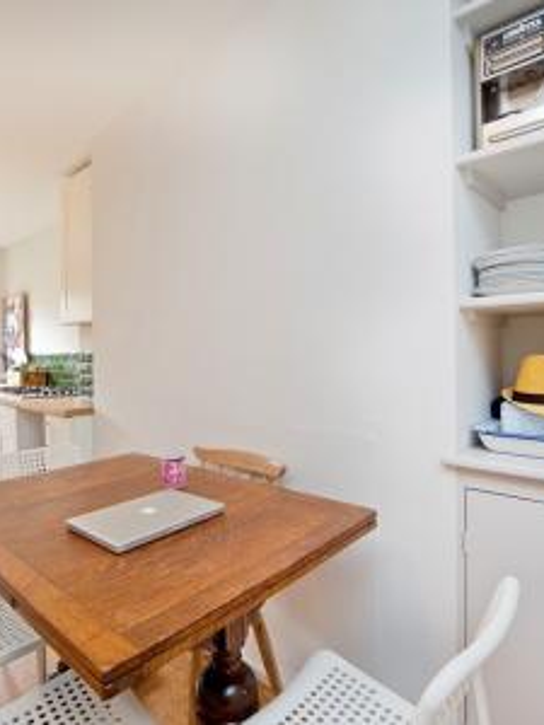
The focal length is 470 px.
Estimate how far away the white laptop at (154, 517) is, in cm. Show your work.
Edges: (88, 540), (216, 500)
Real span ≈ 31.5 cm
Span in the image = √((216 - 88)² + (540 - 500)²) = 134 px
Depth = focal length × real span / span in the image = 470 × 31.5 / 134 = 110.5 cm
